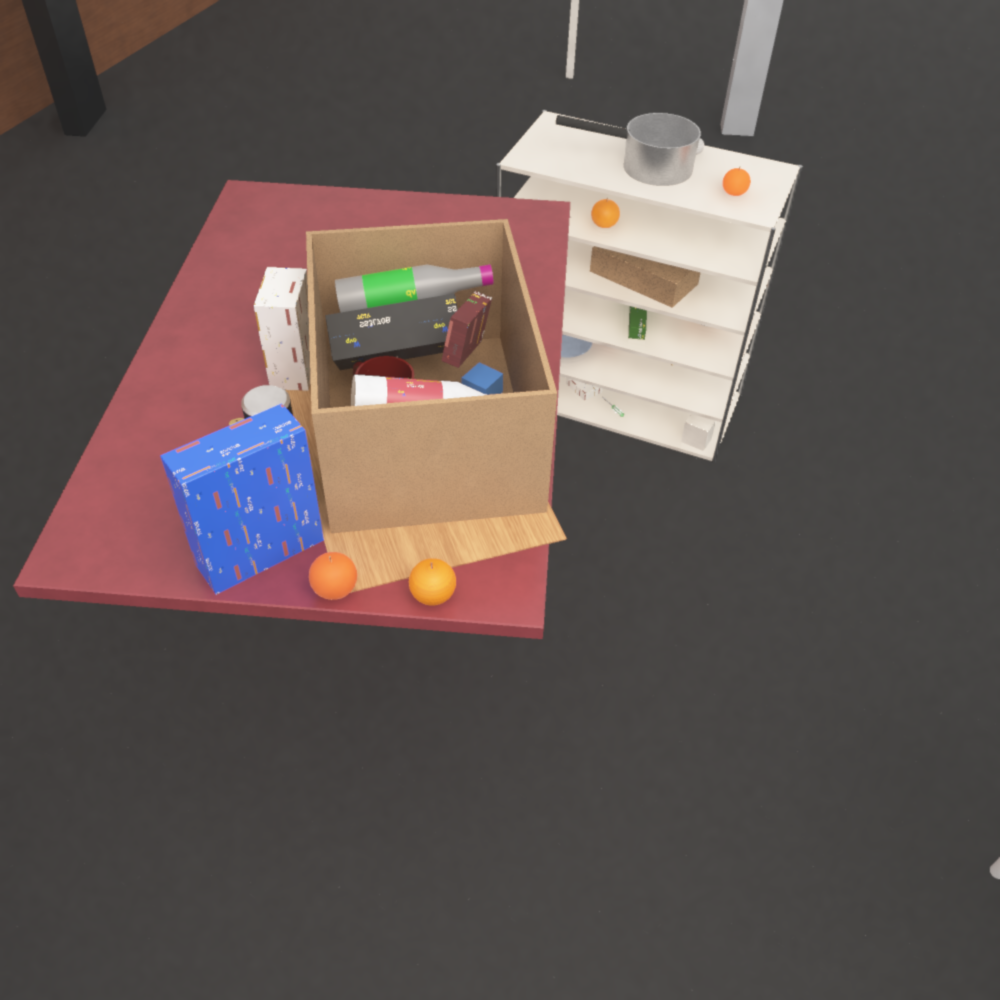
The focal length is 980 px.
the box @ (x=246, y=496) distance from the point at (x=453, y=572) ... 0.27 m
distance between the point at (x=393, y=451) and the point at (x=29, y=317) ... 2.33 m
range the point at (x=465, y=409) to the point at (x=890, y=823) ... 1.40 m
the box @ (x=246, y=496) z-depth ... 1.19 m
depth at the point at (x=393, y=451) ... 1.24 m
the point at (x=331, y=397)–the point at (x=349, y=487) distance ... 0.29 m
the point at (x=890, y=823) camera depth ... 2.01 m
